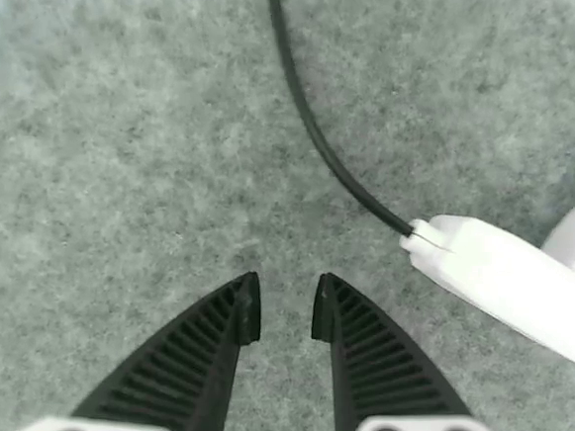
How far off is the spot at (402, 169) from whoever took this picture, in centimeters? 14.5 cm
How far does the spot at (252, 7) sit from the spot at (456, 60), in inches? 2.7 in
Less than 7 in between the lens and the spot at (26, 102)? Yes
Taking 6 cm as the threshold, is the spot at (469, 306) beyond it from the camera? Yes
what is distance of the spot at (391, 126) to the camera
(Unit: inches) 5.7 in
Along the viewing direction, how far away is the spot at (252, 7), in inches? 5.5 in
